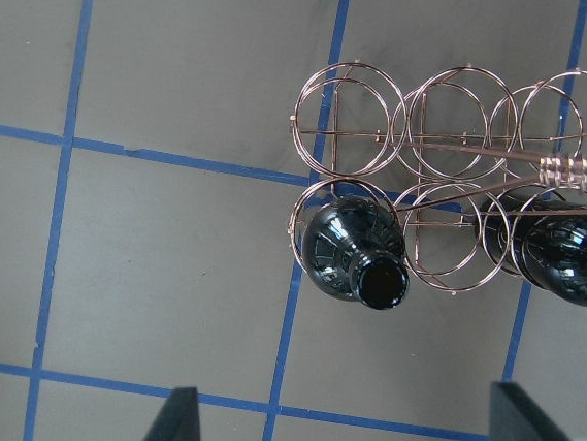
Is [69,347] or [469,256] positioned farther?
[69,347]

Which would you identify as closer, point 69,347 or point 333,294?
point 333,294

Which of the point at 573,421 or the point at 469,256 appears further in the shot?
the point at 573,421

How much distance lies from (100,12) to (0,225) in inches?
9.03

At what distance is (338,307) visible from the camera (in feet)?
1.597

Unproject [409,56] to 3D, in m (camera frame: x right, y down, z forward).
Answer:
(0.113, -0.161, 0.463)

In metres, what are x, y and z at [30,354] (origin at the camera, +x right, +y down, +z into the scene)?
(-0.266, 0.136, 0.491)

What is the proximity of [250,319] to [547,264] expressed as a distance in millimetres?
281

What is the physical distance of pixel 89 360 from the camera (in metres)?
0.492

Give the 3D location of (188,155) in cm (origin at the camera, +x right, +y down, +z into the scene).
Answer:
(-10.3, -6.4, 47.1)

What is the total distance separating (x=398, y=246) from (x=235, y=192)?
21.2 cm

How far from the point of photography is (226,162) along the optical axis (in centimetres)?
47.2

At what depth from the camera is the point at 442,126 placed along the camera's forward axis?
469 millimetres

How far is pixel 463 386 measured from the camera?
0.495m

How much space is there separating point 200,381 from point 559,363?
14.77 inches

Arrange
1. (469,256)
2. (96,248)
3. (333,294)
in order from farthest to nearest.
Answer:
(96,248)
(469,256)
(333,294)

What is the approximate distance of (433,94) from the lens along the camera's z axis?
46.6 centimetres

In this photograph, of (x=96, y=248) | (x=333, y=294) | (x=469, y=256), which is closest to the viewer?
(x=333, y=294)

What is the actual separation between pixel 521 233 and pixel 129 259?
0.361m

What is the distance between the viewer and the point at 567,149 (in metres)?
0.473

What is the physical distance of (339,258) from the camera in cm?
29.9

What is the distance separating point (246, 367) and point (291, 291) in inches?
3.59

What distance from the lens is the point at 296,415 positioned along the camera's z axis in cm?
49.8
